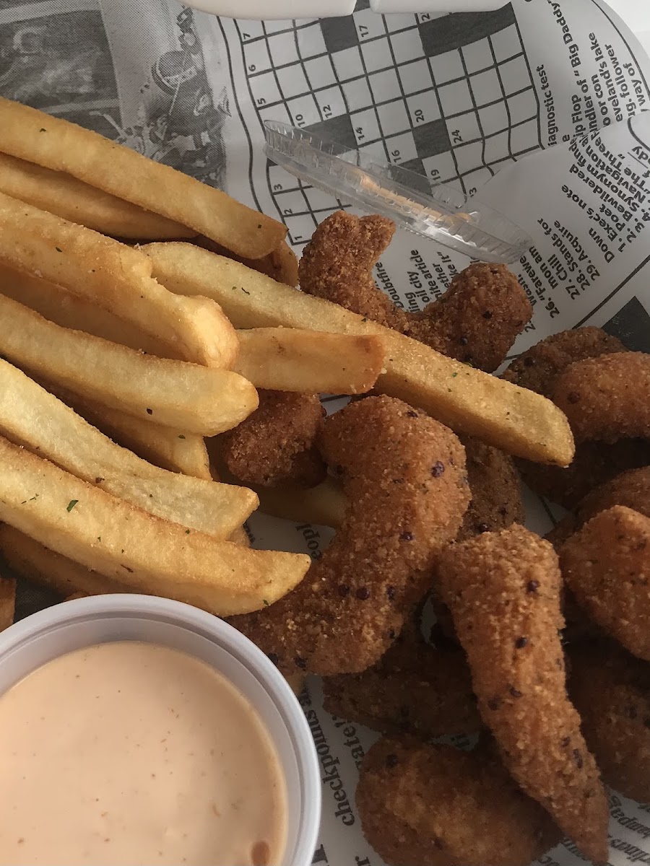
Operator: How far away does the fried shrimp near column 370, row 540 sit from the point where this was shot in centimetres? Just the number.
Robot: 22.7
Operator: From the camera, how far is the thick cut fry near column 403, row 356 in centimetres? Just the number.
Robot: 24.3
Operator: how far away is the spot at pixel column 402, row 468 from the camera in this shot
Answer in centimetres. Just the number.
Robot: 23.0
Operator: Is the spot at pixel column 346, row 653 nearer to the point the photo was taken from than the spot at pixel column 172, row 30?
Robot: Yes
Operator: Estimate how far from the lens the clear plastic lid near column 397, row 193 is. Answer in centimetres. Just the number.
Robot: 28.7
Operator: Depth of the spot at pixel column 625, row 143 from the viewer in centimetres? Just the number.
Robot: 27.4
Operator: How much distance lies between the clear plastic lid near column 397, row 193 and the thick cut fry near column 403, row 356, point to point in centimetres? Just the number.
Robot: 6.0
